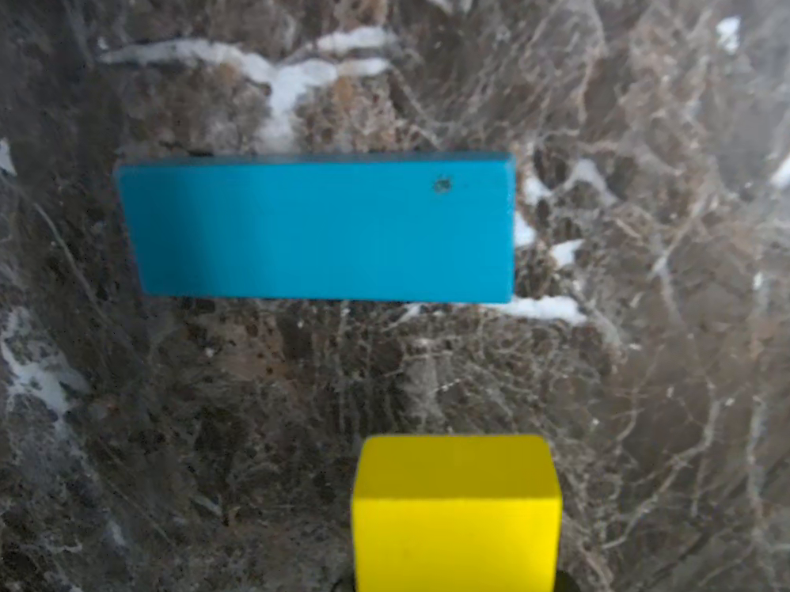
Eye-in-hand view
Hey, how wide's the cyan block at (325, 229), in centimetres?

Around 3.0cm.

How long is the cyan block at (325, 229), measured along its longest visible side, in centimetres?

Around 9.0cm.

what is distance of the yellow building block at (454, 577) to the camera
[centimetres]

Around 7.9cm.

